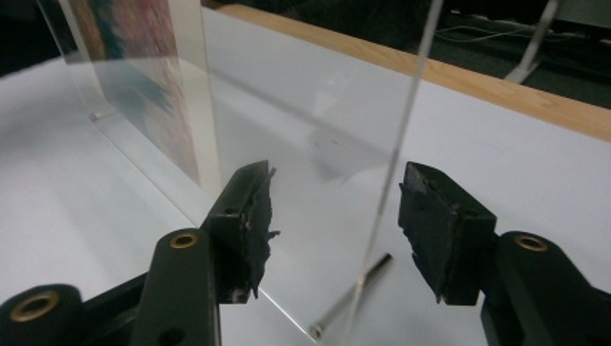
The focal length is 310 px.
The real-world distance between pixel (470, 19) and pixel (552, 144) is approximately 199 cm.
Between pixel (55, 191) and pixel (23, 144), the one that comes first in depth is pixel (55, 191).
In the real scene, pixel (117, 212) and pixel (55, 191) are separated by 7 cm, point to point.
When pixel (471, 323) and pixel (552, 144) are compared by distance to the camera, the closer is pixel (471, 323).
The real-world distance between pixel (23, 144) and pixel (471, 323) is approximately 42 cm.
